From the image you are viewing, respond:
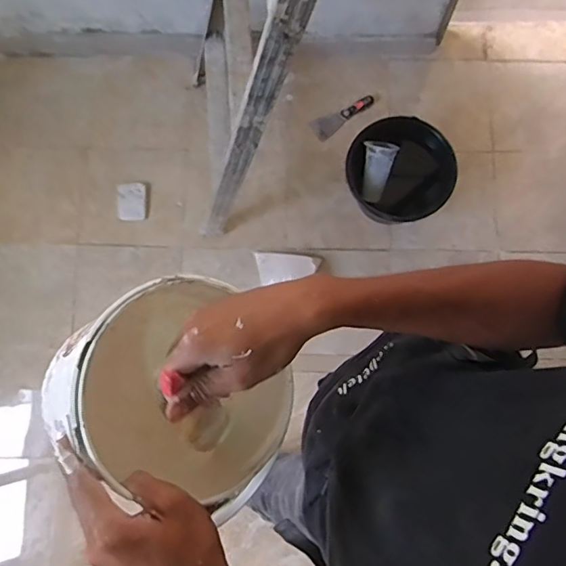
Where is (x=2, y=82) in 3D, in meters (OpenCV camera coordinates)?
(-0.775, -0.553, 1.465)

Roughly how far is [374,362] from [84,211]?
1.152 meters

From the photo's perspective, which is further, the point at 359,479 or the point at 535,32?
the point at 535,32

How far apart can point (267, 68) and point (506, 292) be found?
543mm

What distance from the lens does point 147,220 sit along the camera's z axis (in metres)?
1.463

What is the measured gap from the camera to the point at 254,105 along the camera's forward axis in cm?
89.1

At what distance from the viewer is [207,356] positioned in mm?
375

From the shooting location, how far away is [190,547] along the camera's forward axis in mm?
354

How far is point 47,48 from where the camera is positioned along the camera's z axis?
4.983ft

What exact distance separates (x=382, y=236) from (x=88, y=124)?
86.5 cm

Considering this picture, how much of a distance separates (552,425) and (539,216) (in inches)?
50.91

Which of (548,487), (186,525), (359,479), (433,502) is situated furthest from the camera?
(359,479)

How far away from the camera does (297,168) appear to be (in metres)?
1.466

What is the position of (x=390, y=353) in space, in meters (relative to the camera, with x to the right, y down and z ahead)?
(0.110, 0.072, 0.543)

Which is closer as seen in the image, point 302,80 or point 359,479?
point 359,479

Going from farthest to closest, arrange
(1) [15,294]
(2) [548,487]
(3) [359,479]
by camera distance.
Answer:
(1) [15,294]
(3) [359,479]
(2) [548,487]

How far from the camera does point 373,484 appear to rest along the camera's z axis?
38.6 cm

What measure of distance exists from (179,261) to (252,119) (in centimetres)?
58.8

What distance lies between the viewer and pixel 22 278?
56.61 inches

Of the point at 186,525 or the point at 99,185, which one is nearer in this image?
the point at 186,525

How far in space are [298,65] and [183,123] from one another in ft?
1.186

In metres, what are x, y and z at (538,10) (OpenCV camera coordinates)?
(0.752, -0.801, 1.559)

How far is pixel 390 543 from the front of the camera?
1.100 feet
